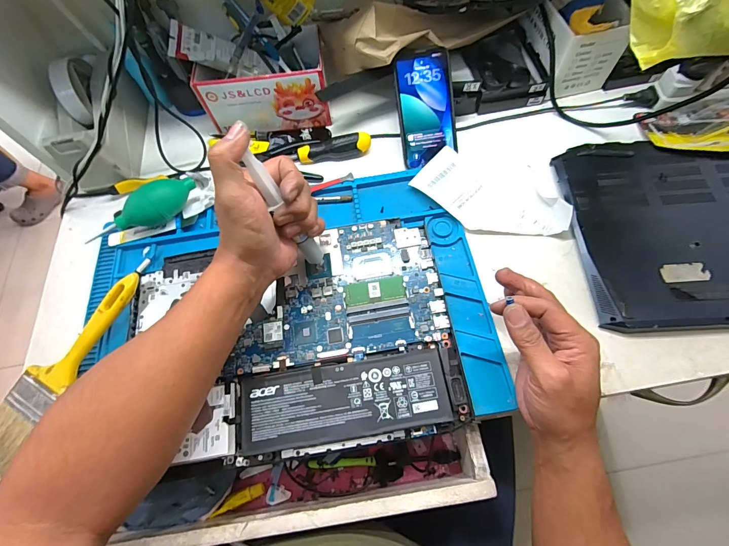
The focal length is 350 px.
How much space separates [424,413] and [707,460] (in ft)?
3.69

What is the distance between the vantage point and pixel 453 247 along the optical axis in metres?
0.44

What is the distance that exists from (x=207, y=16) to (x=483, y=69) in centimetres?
41.6

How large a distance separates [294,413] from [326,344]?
2.98 inches

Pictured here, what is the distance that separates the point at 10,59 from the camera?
1.455 ft

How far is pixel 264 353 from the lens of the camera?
382 millimetres

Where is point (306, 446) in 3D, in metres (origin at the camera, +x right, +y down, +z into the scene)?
(-0.057, 0.170, 0.344)

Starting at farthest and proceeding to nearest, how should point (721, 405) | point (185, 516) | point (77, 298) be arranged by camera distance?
point (721, 405) → point (77, 298) → point (185, 516)

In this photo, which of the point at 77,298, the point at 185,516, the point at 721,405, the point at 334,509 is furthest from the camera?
the point at 721,405

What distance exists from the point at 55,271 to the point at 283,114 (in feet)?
1.23

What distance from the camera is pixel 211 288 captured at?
12.07 inches

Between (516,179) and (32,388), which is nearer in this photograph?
(32,388)

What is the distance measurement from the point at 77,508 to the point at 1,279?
5.407 feet

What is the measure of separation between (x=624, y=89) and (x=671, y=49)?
30.7cm

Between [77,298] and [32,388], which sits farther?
[77,298]

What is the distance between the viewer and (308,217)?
34.8 cm

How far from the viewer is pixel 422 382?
35.5 cm

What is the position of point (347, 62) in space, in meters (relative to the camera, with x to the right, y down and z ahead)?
(-0.025, -0.295, 0.491)

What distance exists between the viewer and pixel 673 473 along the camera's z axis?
0.94 meters

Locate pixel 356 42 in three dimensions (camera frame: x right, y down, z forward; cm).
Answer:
(-1.1, -29.1, 44.2)

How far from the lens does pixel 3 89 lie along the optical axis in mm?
422

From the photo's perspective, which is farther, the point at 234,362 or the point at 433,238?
the point at 433,238

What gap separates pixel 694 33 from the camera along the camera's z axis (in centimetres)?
25.5
